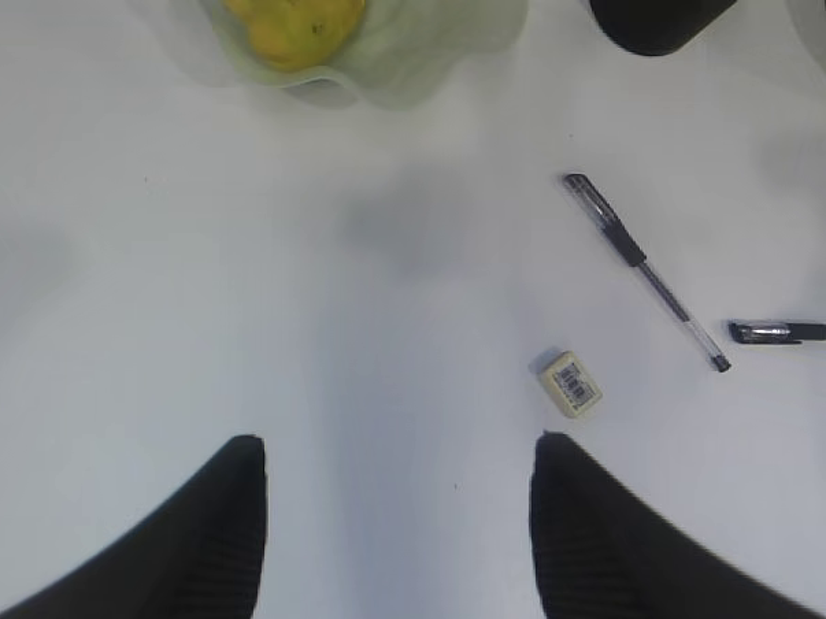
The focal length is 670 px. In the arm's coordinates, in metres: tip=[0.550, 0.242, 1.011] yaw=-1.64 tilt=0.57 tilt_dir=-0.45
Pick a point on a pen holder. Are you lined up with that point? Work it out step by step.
Pen holder: at (651, 28)
Going straight down, the gripper lands at: (288, 437)
Offset right in the image ≈ 0.208 m
Offset up in the image ≈ 0.245 m
Image right, in the arm's axes = (cos(yaw), sin(yaw)) = (cos(-1.64), sin(-1.64)) = (-0.069, -0.998)
Image up, in the arm's axes = (-sin(yaw), cos(yaw)) = (0.998, -0.069)
Move = offset right × image right + offset up × image up = 0.208 × (-0.069, -0.998) + 0.245 × (0.998, -0.069) = (0.230, -0.224) m
New position = tip + move = (0.550, 0.242) + (0.230, -0.224) = (0.780, 0.018) m
Distance to move = √(0.230² + (-0.224)²) = 0.321 m
Lined up (within 0.02 m)? 0.321 ≥ 0.02, so no
